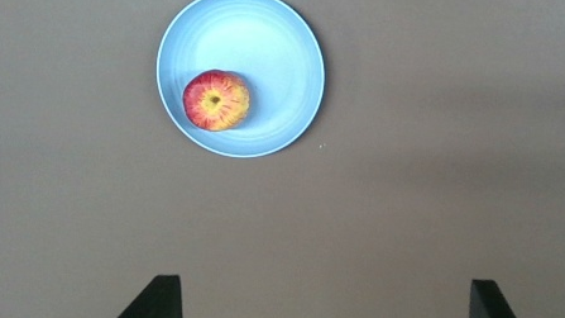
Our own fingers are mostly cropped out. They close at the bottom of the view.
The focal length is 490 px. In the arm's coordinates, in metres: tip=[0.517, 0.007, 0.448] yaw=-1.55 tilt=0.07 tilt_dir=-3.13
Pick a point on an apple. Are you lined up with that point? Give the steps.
Apple: pixel (218, 96)
Spot straight below the gripper: (349, 115)
Offset right in the picture ≈ -0.145 m
Offset up in the picture ≈ 0.033 m
Picture right, in the arm's axes = (cos(yaw), sin(yaw)) = (cos(-1.55), sin(-1.55)) = (0.021, -1.000)
Picture up, in the arm's axes = (-sin(yaw), cos(yaw)) = (1.000, 0.021)
Move = offset right * picture right + offset up * picture up = -0.145 * (0.021, -1.000) + 0.033 * (1.000, 0.021) = (0.030, 0.146) m
Goal = tip + move = (0.517, 0.007) + (0.030, 0.146) = (0.547, 0.153) m
Distance to move = sqrt(0.030^2 + 0.146^2) = 0.149 m
Lined up (within 0.02 m)? 0.149 >= 0.02, so no
